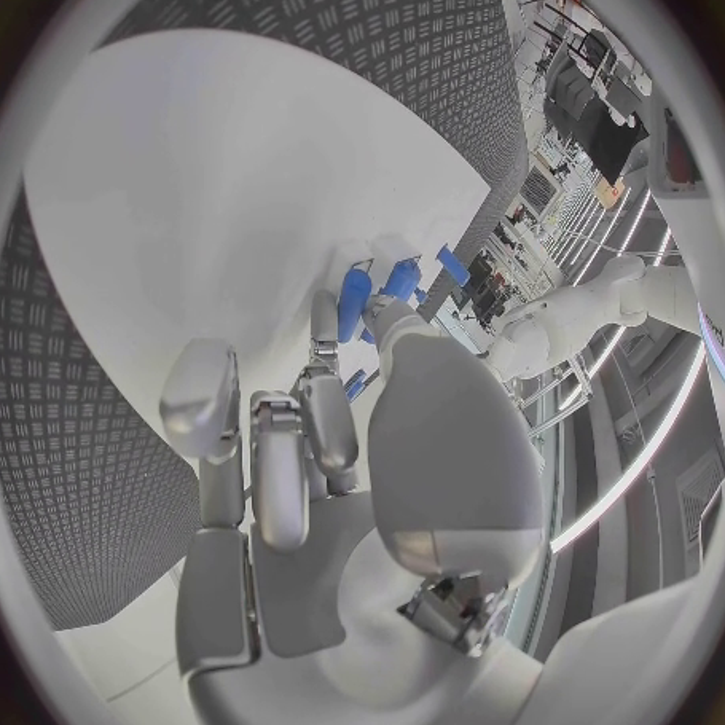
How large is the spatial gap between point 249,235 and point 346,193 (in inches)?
1.83

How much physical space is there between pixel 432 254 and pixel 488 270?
172.4 cm

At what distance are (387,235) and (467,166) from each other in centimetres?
10.5

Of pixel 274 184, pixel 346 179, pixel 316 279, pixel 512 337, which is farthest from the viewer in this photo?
pixel 512 337

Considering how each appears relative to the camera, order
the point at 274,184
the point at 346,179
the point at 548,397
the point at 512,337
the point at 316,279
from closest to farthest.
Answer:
the point at 274,184, the point at 346,179, the point at 316,279, the point at 512,337, the point at 548,397

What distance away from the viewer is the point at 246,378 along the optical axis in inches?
4.66

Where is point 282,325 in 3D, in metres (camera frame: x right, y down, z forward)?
(-0.045, -0.016, 0.115)

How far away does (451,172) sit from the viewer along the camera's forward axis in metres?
0.138

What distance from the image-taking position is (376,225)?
11.9cm

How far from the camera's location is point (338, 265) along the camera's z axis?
0.111 meters

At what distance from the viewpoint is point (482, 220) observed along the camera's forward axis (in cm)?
34.1

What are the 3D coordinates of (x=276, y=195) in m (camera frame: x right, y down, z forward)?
(-0.030, -0.047, 0.063)

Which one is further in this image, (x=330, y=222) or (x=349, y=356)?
(x=349, y=356)

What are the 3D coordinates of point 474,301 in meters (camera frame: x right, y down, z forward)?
(0.989, -0.432, 1.732)

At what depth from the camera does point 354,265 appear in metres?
0.109

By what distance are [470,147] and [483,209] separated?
20.8 cm

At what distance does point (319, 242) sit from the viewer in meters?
0.096

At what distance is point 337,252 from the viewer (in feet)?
0.356

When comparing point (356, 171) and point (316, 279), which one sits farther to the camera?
point (316, 279)

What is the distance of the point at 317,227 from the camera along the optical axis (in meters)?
0.088

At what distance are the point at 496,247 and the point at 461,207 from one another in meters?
1.243

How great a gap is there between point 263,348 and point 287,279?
0.038 meters

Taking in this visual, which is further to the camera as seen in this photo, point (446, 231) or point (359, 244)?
point (446, 231)
